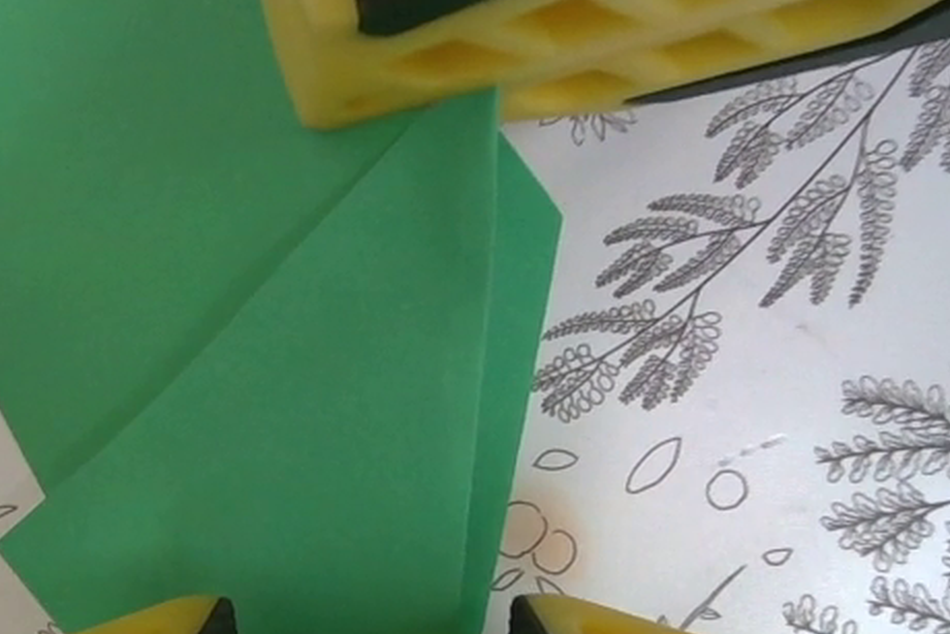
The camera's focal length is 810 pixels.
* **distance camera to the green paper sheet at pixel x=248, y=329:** 4.6 inches
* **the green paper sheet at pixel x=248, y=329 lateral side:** Left
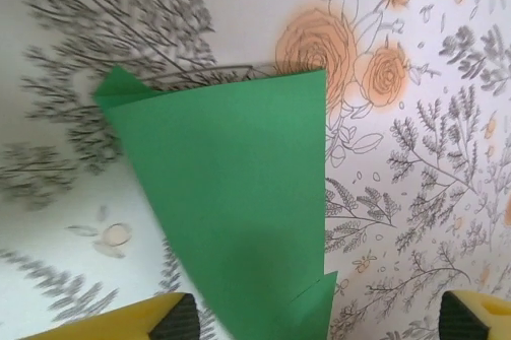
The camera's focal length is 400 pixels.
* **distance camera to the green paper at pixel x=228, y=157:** 5.3 inches
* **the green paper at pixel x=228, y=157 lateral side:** Left
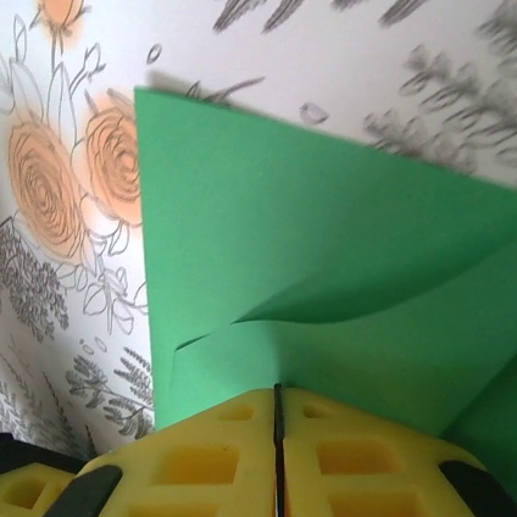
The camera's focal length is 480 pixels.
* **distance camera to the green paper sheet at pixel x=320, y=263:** 3.0 inches
